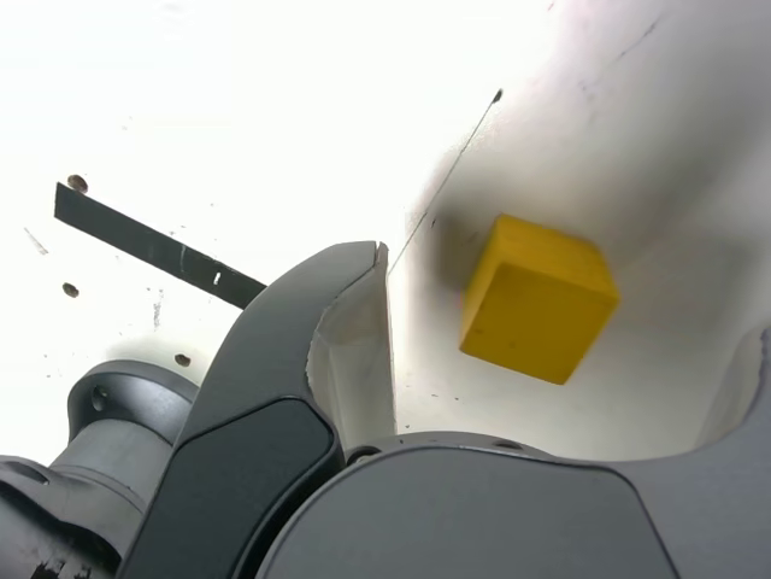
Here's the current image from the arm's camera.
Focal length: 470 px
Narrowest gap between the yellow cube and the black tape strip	9.3 cm
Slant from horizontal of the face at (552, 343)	1°
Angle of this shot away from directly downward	33°
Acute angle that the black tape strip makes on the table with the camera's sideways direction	26°
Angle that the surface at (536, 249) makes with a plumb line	1°
